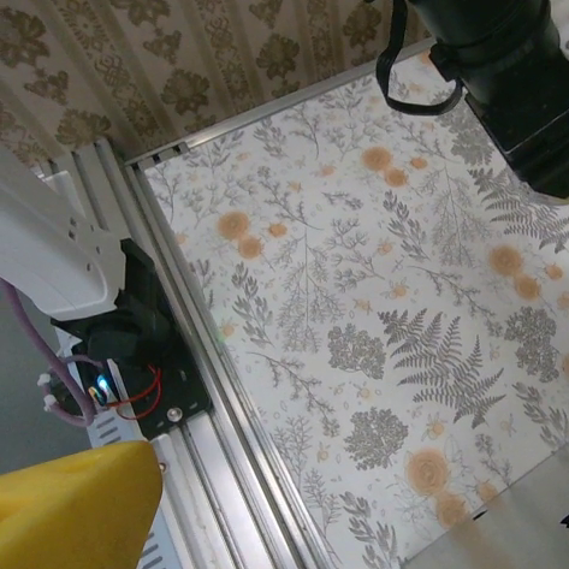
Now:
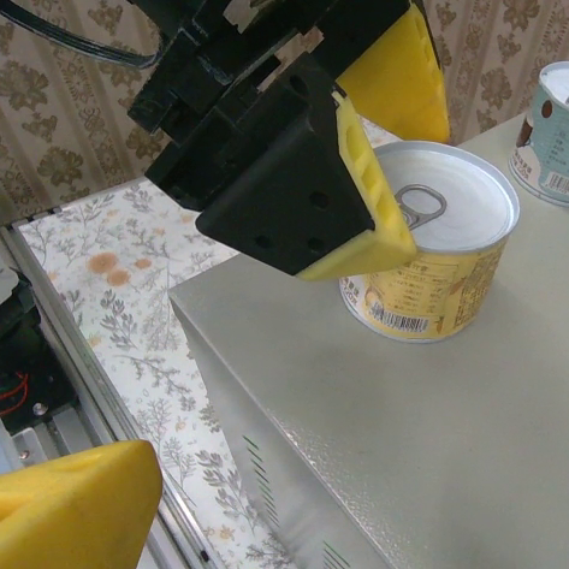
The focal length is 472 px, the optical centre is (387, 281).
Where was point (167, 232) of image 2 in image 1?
[304, 188]
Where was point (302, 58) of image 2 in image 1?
moved
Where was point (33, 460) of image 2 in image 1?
[170, 474]
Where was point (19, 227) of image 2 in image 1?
[145, 171]
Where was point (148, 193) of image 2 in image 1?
[281, 130]
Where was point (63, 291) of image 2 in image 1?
[192, 260]
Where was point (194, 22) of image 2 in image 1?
moved
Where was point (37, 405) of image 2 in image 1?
[172, 411]
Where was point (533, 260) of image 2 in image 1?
out of view
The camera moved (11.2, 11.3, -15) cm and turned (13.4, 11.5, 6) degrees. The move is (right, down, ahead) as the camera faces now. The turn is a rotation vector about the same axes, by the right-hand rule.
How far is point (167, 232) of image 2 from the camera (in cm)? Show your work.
Same point in image 1: (304, 188)
Lens distortion: small
Without the rotation = (304, 188) rotated by (-13.4, -11.5, -6) degrees = (199, 312)
Shift in y = 312 - 232 = 80 px
Pixels from centre = 312 - 281 = 31 px
Depth = (focal length × move down - pixels from centre × move ahead) / shift = (472 × 11.3 - 31 × (-15)) / 80 = (5333.6 - (-465)) / 80 = 5798.6 / 80 = 72.5 cm
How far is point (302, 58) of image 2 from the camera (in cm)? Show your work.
Same point in image 1: it moved, so can't triangulate
Depth ≈ 12.8 cm
